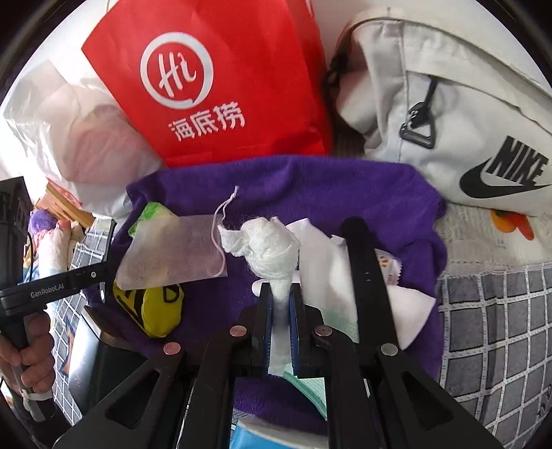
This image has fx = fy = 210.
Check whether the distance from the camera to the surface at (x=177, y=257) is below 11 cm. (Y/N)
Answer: N
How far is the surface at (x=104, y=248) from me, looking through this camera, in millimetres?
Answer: 276 mm
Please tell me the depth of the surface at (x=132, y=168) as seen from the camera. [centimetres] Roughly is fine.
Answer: 25 cm
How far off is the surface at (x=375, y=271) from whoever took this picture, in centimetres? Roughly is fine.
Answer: 13 cm
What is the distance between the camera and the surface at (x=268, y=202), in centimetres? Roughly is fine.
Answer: 21 cm
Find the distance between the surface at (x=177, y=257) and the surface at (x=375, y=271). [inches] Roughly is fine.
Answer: 7 in
